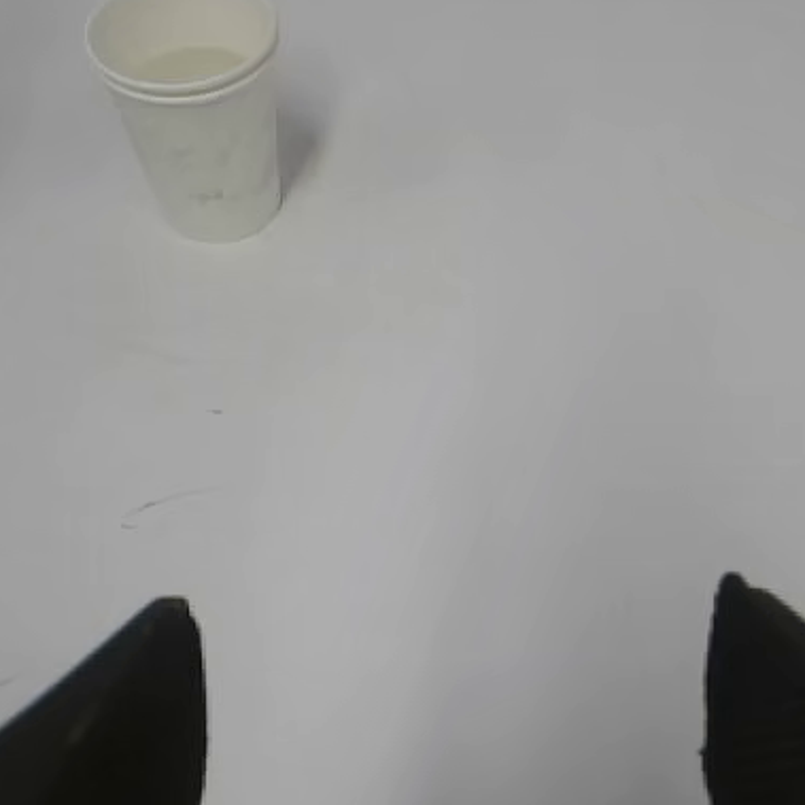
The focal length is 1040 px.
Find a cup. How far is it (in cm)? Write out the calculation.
Position in the image: (196, 103)
Edge pixels: (120, 108), (275, 106)
Apparent span = sqrt((275 - 120)^2 + (108 - 106)^2) = 155 px
Real span: about 5.9 cm
Distance from the camera = focal length * real span / apparent span = 1040 * 5.9 / 155 = 39.6 cm
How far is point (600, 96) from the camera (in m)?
0.517
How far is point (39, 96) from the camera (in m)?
0.504
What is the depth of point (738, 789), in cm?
10.9
